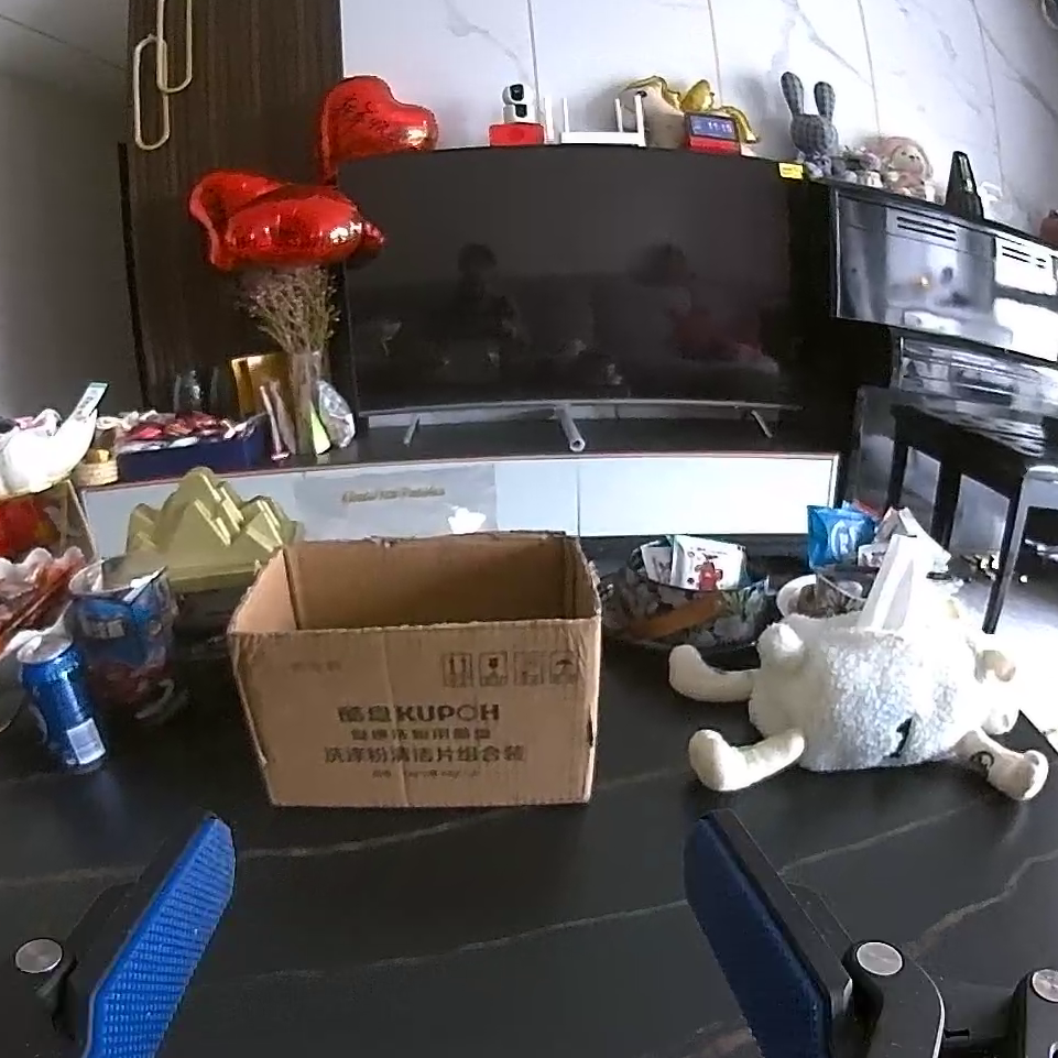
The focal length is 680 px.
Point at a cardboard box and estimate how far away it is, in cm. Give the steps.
Pixel: (395, 671)
Endpoints: (236, 677), (599, 666)
Size in the image = √((599 − 236)² + (677 − 666)²) = 363 px
Actual size ≈ 22.9 cm
Depth = focal length × actual size ÷ size in the image = 680 × 22.9 ÷ 363 = 42.9 cm
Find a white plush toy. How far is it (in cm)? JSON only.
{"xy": [848, 691], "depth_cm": 43.1}
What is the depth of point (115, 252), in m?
3.02
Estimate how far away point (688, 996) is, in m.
0.32
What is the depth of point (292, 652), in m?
0.41
